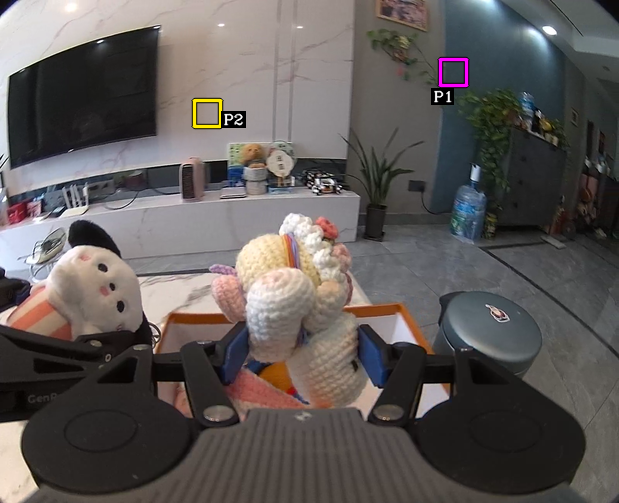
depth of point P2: 149 centimetres
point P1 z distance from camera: 166 centimetres
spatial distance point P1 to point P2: 182 centimetres
